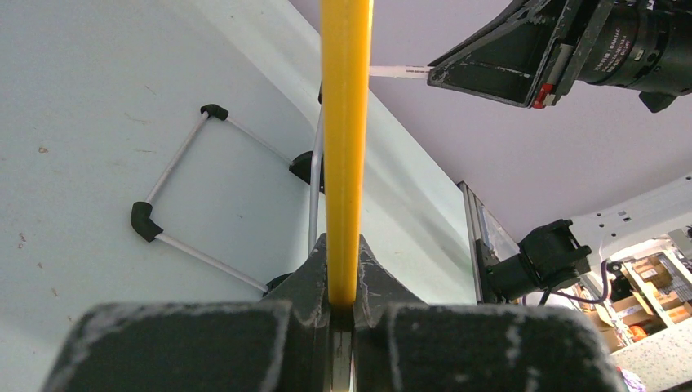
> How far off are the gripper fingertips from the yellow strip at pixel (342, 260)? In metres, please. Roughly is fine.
0.07 meters
